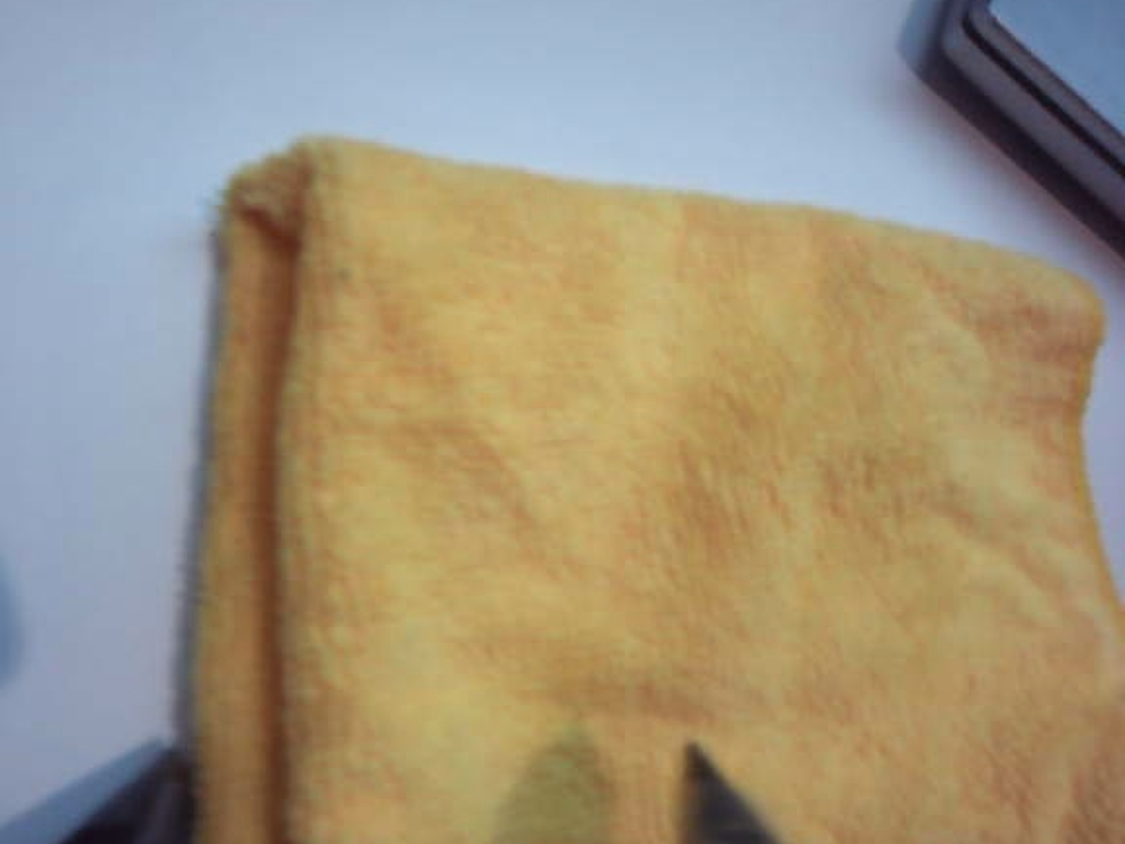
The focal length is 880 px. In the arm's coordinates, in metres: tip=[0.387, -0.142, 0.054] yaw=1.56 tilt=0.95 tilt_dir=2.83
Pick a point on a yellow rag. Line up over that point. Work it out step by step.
Yellow rag: pixel (602, 477)
Going straight down, the gripper lands at: (421, 781)
Offset right in the image ≈ 0.026 m
Offset up in the image ≈ 0.040 m
Image right, in the arm's axes = (cos(yaw), sin(yaw)) = (cos(1.56), sin(1.56)) = (0.011, 1.000)
Image up, in the arm's axes = (-sin(yaw), cos(yaw)) = (-1.000, 0.011)
Move = offset right × image right + offset up × image up = 0.026 × (0.011, 1.000) + 0.040 × (-1.000, 0.011) = (-0.040, 0.026) m
Goal = tip + move = (0.387, -0.142) + (-0.040, 0.026) = (0.347, -0.116) m
Length of the move = √((-0.040)² + 0.026²) = 0.048 m
Lined up already (within 0.02 m)? 0.048 ≥ 0.02, so no
